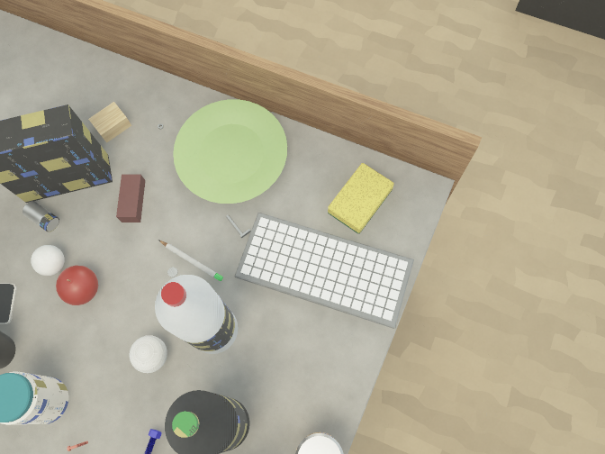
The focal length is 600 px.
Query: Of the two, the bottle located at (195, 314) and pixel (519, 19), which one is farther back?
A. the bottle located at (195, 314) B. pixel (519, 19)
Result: B. pixel (519, 19)
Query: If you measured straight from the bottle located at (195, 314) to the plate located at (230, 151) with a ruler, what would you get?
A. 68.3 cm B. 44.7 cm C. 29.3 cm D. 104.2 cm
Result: B. 44.7 cm
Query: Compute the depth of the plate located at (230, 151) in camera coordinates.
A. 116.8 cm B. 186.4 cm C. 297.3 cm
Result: A. 116.8 cm
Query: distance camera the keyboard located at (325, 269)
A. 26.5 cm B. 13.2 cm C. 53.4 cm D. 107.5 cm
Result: D. 107.5 cm
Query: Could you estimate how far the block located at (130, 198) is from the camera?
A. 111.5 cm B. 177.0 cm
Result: A. 111.5 cm
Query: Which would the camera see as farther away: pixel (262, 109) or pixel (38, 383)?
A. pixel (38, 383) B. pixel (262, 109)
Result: B. pixel (262, 109)
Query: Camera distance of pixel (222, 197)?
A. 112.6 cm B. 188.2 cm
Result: A. 112.6 cm
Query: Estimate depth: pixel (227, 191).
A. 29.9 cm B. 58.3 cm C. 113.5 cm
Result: C. 113.5 cm
